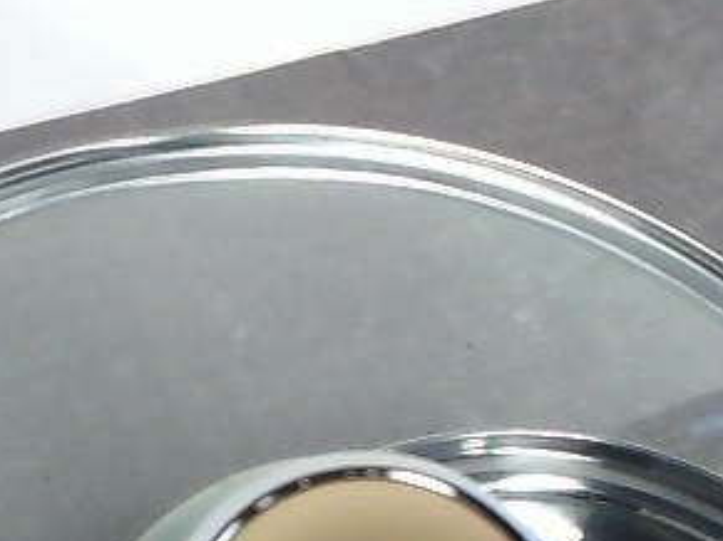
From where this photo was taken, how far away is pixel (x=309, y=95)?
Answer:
31.4 inches
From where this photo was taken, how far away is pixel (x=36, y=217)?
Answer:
8.2 inches
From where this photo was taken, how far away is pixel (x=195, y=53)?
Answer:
30.5 inches
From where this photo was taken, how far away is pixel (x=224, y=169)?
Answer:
8.2 inches
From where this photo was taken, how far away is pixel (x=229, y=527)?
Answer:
4.4 inches
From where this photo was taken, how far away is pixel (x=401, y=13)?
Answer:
32.8 inches
